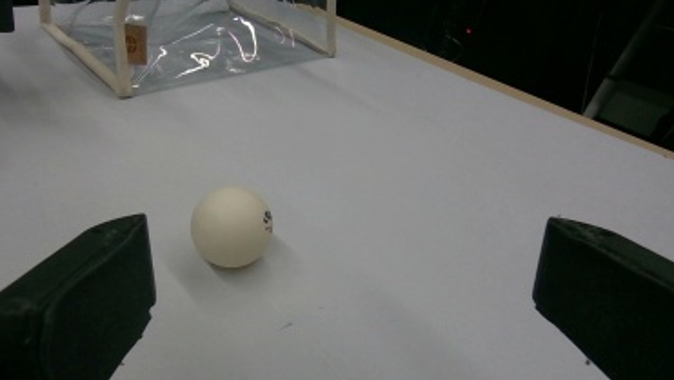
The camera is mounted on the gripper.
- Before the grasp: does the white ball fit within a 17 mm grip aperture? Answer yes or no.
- no
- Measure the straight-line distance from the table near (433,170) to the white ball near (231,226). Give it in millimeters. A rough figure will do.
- 179 mm
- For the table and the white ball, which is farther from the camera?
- the table
